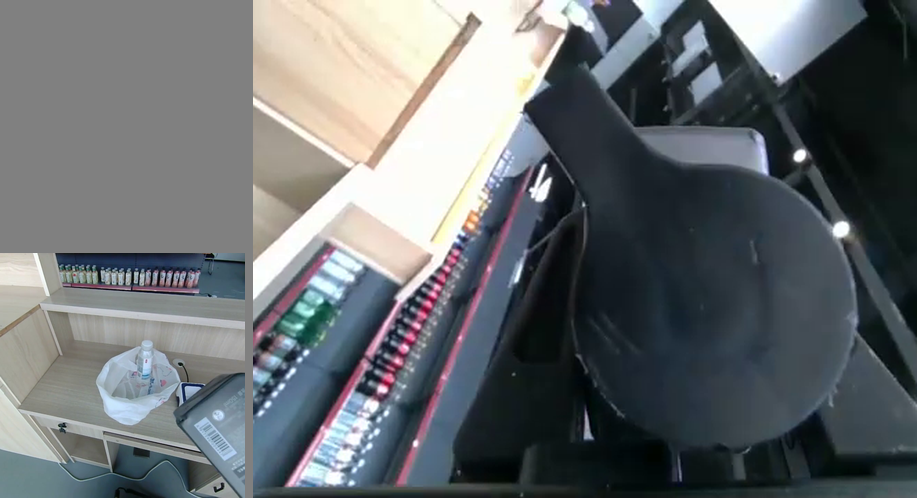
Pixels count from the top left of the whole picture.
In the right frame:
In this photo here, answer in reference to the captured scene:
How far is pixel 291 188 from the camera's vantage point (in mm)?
817

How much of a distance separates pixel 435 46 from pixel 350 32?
118 mm

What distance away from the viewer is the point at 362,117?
73.8 cm

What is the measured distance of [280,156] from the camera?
78.0 cm

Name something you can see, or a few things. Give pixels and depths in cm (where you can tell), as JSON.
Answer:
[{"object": "pale boxy fixture", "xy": [714, 140]}, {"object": "black bottle", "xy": [714, 296]}, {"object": "light wooden counter", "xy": [291, 70], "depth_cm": 69.4}]

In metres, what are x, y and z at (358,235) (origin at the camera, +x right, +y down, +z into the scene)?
(-0.440, -0.027, 0.917)

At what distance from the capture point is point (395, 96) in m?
0.709

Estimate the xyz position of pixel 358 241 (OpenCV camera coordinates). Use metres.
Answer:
(-0.444, -0.016, 0.925)

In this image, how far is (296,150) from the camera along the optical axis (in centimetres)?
77.2

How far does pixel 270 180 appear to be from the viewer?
809 millimetres

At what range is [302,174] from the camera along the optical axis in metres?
0.798

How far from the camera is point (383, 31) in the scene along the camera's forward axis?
647 millimetres
